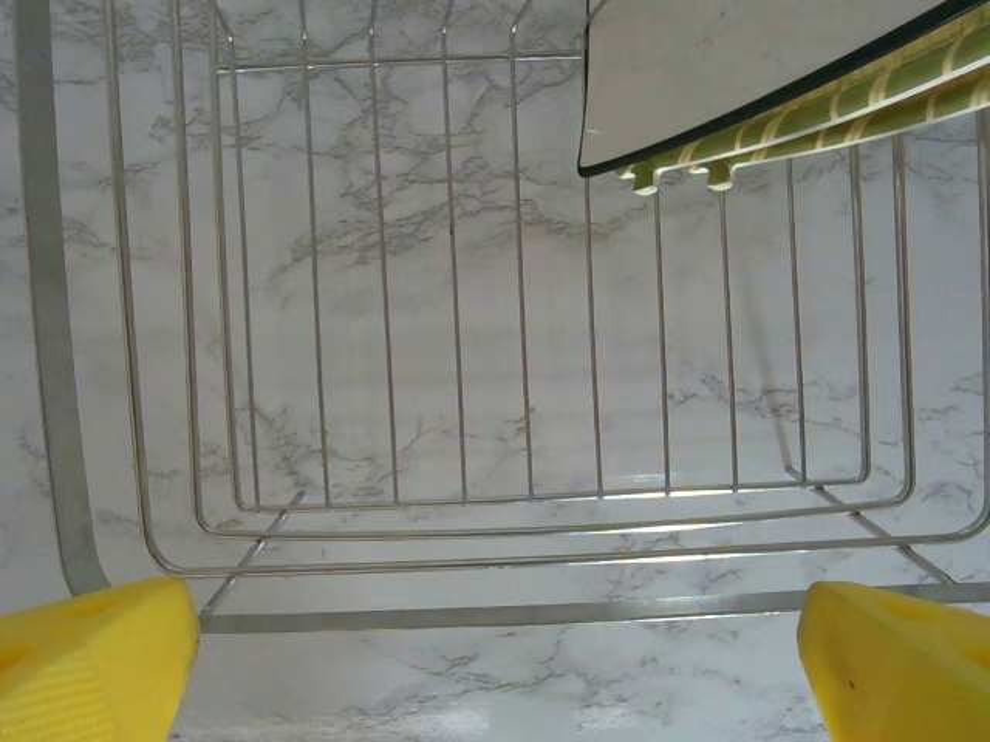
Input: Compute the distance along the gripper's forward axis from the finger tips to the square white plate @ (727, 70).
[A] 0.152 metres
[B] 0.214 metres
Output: A
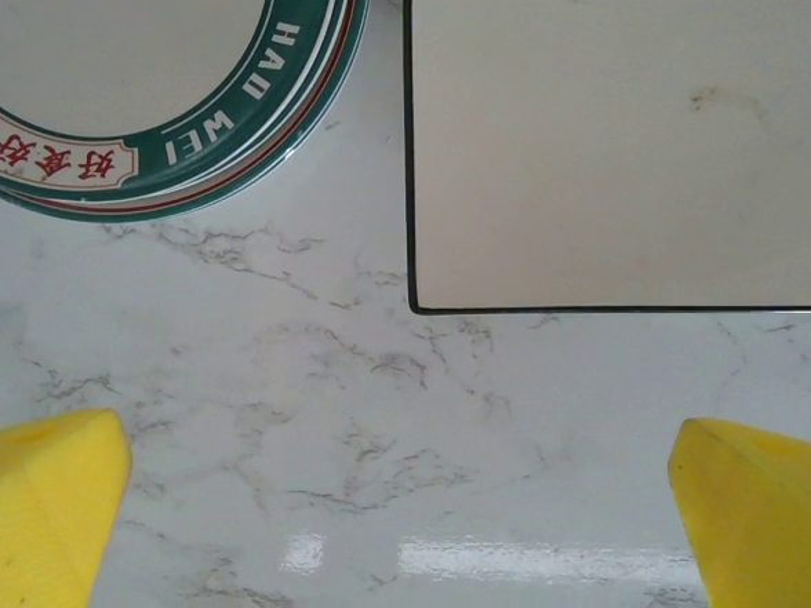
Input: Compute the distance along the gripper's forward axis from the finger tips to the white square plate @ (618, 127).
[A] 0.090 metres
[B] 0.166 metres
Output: B
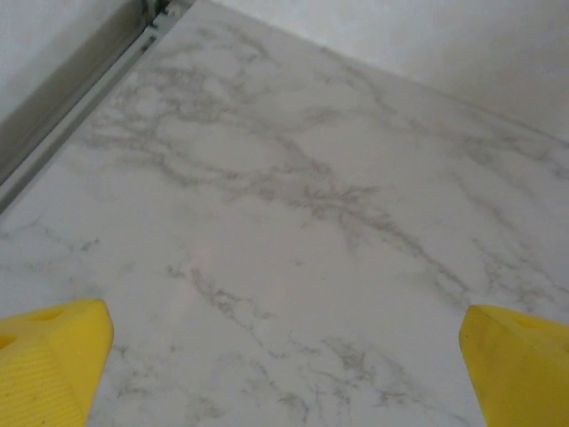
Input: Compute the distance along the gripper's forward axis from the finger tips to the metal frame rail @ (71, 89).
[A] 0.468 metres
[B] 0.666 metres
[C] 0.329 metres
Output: C
